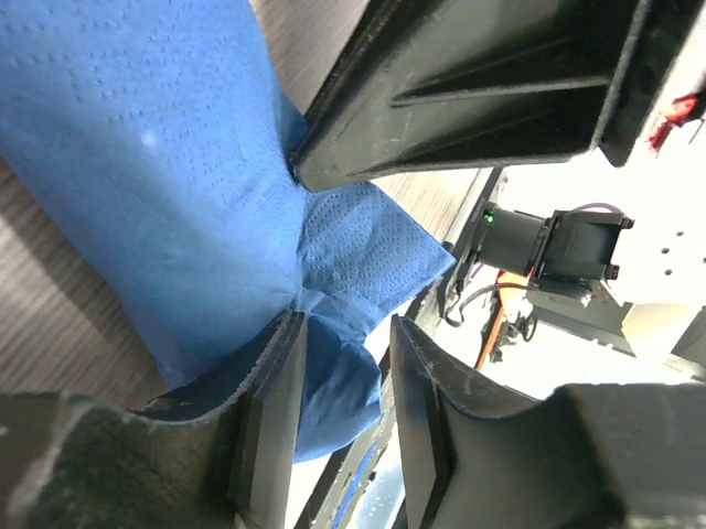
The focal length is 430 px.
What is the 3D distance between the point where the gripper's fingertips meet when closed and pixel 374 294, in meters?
0.013

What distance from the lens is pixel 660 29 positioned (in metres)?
0.082

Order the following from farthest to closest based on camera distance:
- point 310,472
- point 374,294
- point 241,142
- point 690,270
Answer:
1. point 690,270
2. point 310,472
3. point 374,294
4. point 241,142

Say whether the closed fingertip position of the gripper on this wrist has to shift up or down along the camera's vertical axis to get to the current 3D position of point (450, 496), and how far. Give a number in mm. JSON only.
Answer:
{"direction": "down", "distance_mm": 18}

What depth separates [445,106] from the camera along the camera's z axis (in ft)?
0.364

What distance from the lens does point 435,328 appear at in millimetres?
448

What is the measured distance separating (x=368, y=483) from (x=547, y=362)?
3570 millimetres

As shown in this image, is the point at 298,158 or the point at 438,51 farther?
the point at 298,158

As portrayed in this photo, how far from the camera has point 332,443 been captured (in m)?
0.148

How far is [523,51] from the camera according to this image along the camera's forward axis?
101 millimetres

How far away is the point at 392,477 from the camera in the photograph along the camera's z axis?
0.501 m

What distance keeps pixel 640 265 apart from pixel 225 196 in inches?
14.64

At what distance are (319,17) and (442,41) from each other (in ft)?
0.145

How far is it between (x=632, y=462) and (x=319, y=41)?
126 mm

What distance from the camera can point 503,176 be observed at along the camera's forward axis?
0.485m

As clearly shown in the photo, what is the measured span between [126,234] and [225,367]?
0.034 m

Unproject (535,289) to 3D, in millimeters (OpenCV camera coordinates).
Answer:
(177, 22, 420)

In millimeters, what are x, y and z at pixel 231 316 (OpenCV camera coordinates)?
(-32, 13, 113)

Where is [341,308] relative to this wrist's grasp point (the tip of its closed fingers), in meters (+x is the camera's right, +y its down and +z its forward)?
(-0.001, -0.004, 0.001)

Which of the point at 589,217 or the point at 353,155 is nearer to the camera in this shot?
the point at 353,155

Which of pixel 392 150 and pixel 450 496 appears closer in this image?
pixel 450 496

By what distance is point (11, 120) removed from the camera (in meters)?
0.061

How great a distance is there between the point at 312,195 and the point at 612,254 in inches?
13.22

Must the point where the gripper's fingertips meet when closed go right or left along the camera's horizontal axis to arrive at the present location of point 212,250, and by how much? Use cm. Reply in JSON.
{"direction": "left", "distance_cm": 2.9}

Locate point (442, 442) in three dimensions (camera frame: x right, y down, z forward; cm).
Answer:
(1.4, 2.8, 6.9)

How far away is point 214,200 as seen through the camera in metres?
0.093

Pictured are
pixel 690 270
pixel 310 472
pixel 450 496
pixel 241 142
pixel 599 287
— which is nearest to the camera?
pixel 450 496
